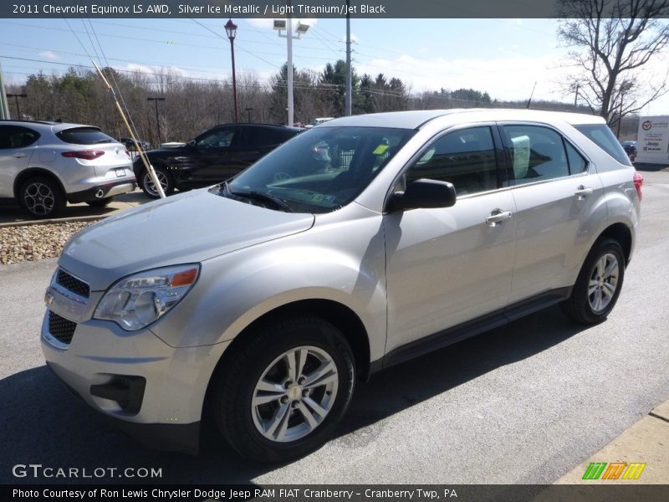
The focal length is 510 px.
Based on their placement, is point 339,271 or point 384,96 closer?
point 339,271

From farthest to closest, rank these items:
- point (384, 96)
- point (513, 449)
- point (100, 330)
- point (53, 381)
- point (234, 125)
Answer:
1. point (384, 96)
2. point (234, 125)
3. point (53, 381)
4. point (513, 449)
5. point (100, 330)

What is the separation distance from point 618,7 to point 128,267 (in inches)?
1318

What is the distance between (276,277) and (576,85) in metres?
33.8

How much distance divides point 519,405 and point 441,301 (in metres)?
0.85

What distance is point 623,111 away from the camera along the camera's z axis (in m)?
31.9

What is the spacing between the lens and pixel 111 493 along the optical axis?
2.55 meters

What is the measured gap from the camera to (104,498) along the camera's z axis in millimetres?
2518

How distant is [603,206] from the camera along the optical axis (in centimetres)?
429

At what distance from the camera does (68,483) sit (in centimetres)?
261

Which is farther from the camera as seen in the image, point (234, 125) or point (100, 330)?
point (234, 125)

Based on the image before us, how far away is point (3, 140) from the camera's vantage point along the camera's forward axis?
898cm

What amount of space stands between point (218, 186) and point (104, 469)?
2.04m

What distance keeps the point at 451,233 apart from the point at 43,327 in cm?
246

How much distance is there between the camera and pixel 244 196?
338 centimetres

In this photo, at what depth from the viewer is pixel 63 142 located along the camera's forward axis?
9023 millimetres

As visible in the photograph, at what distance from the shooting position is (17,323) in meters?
4.62

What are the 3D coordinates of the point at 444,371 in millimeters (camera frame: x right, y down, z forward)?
(815, 889, 3812)

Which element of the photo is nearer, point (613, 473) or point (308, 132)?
point (613, 473)

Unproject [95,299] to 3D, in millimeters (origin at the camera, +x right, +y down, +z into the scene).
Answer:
(-1140, 230, 2455)

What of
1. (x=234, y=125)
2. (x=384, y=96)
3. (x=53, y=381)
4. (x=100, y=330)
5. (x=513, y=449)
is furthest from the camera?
(x=384, y=96)

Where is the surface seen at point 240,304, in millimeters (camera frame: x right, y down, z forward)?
(-438, 247, 2395)

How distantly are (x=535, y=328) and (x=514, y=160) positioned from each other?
1.69 meters
